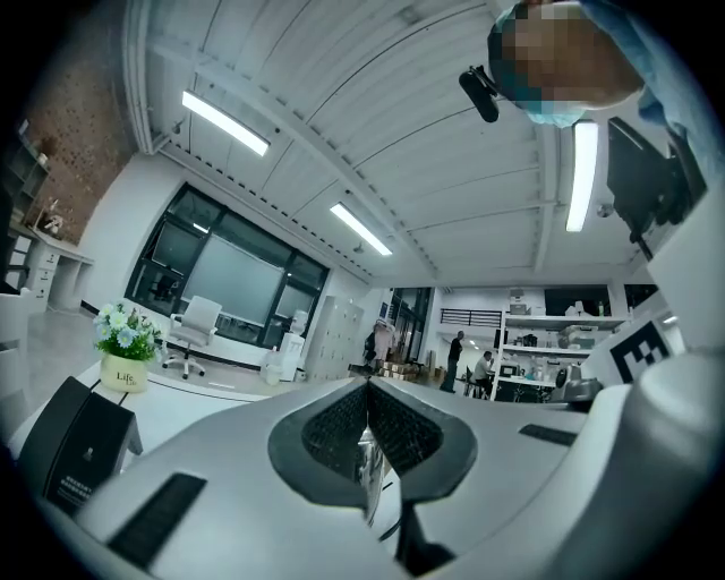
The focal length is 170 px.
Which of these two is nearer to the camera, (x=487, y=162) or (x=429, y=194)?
(x=487, y=162)

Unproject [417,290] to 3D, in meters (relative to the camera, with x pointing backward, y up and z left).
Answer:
(-5.909, 0.041, -1.872)

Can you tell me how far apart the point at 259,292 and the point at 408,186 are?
315.0 centimetres

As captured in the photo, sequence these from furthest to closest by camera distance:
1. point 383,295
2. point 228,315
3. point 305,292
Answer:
point 383,295 > point 305,292 > point 228,315

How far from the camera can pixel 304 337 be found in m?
3.557

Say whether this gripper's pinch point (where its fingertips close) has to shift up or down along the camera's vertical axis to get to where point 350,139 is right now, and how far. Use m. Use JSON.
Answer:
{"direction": "up", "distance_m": 1.636}

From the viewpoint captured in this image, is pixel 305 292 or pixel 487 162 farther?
pixel 305 292

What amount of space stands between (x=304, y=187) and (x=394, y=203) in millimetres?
1371

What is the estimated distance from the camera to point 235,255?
271.9cm

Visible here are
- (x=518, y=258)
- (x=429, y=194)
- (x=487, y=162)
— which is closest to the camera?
(x=487, y=162)

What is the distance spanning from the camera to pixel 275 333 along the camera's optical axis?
3257mm

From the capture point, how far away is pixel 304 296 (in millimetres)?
3772

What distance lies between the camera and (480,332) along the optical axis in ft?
17.198

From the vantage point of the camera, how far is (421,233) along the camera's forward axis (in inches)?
101.33

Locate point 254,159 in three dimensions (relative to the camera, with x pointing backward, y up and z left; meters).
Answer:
(-1.803, 1.891, 1.572)

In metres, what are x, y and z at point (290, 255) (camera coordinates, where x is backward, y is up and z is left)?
(-3.555, 0.806, 1.646)

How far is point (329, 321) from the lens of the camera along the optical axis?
3.340m

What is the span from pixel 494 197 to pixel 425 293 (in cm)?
468.4

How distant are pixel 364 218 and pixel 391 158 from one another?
1.151 meters

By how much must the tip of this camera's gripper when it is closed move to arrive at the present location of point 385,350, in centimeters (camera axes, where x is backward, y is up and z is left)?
(-462.5, -164.7, -59.3)

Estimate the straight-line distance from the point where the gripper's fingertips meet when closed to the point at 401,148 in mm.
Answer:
2007

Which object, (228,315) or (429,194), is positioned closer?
(429,194)

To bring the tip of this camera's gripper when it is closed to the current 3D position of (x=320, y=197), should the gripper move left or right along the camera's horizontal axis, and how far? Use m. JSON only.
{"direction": "left", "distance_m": 0.699}

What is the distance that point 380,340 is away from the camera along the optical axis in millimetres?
4623

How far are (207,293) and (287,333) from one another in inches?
63.21

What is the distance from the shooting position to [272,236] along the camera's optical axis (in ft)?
10.672

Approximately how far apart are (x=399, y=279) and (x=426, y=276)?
73.1 cm
